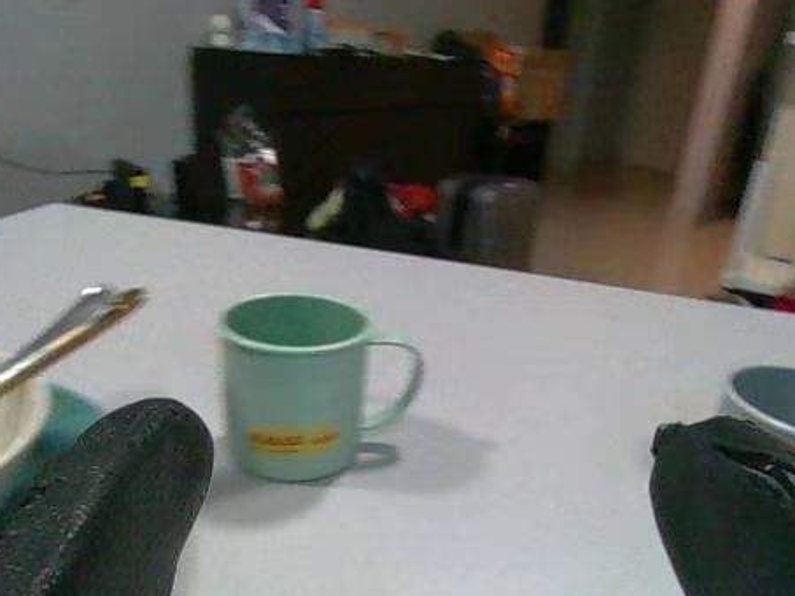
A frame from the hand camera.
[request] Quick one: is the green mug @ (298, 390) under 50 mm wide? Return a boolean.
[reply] false
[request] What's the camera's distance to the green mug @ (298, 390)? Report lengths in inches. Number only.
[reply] 13.8
